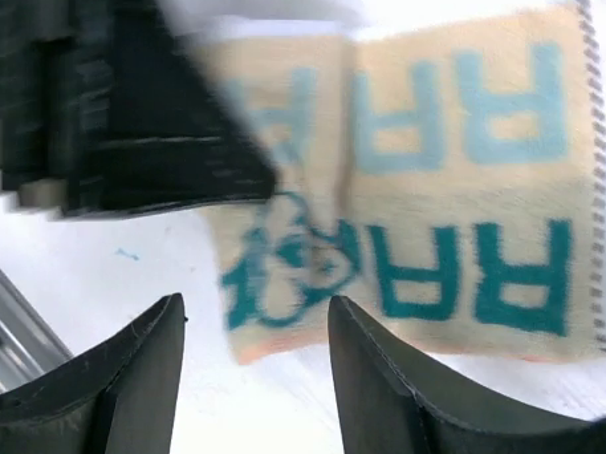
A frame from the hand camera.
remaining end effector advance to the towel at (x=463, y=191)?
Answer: 0.061 m
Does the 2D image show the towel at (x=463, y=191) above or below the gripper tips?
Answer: above
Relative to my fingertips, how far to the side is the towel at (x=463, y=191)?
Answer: right by 0.079 m
